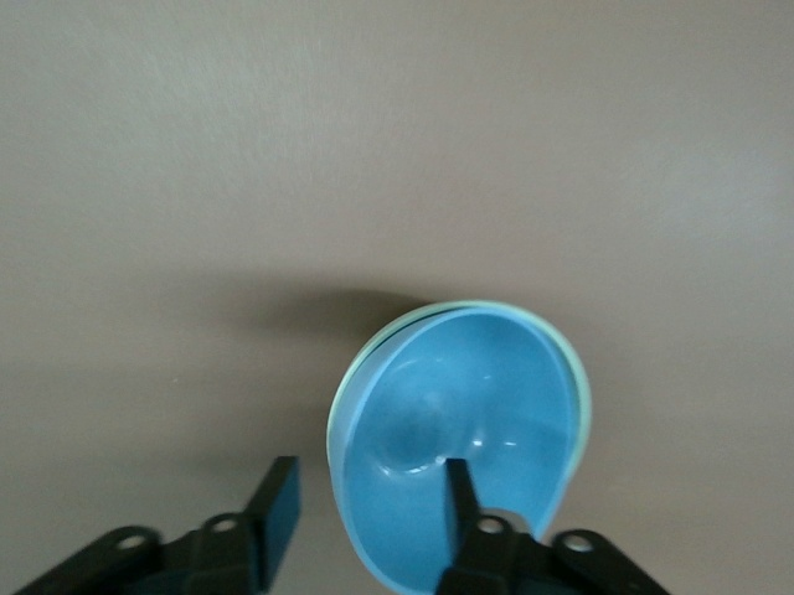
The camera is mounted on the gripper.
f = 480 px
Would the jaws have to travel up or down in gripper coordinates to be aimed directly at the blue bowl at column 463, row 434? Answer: Down
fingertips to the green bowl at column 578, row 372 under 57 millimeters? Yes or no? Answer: No
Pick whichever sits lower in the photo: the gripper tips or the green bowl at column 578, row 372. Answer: The gripper tips
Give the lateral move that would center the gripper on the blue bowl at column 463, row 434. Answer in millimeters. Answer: 45 millimeters right
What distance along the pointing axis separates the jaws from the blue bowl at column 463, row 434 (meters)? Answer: 0.106 meters
